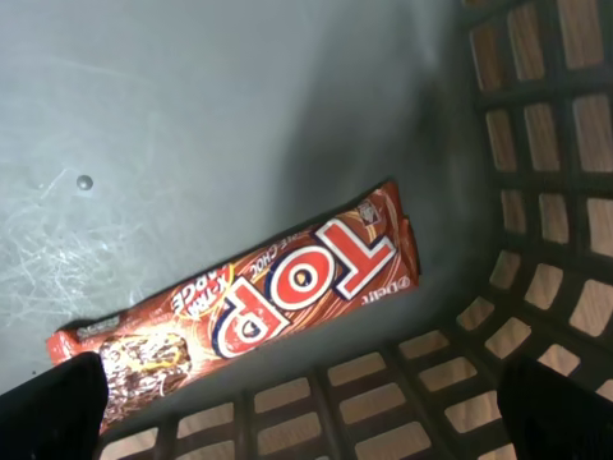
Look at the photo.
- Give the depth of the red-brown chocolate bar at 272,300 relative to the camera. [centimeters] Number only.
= 19.1
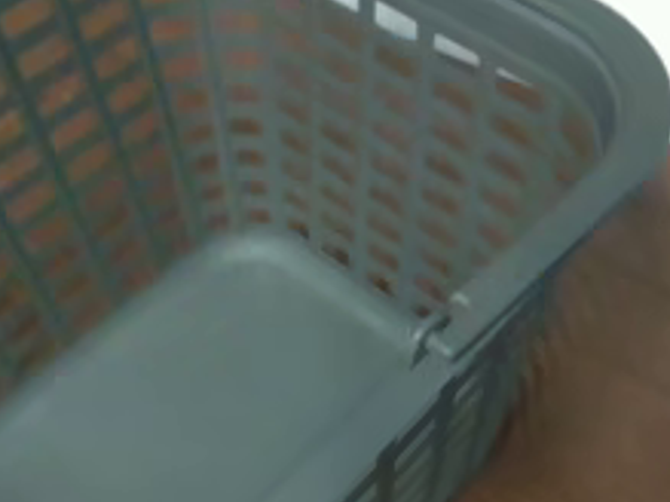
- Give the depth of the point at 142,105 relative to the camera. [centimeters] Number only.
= 55.3
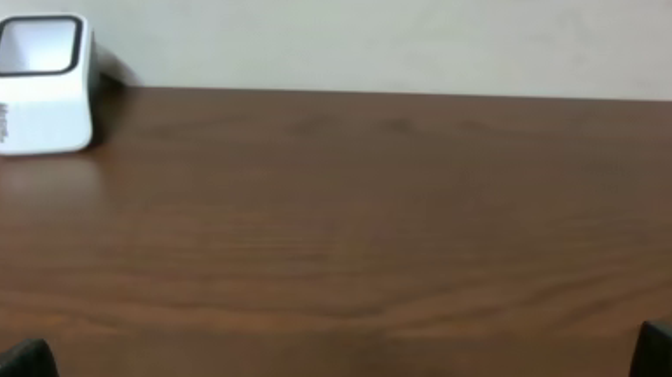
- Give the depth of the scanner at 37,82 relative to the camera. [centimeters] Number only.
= 44.9
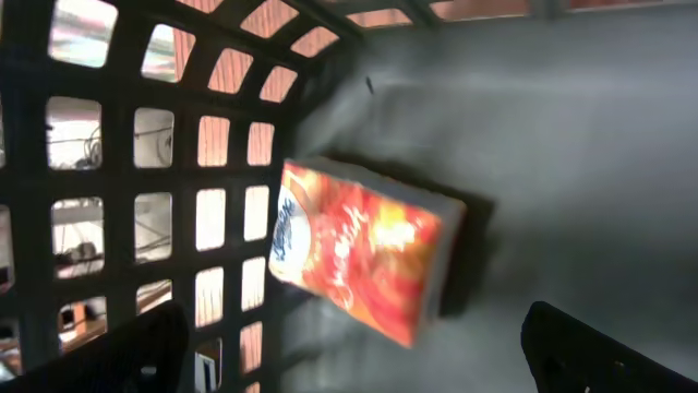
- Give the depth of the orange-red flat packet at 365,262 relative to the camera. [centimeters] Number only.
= 12.9
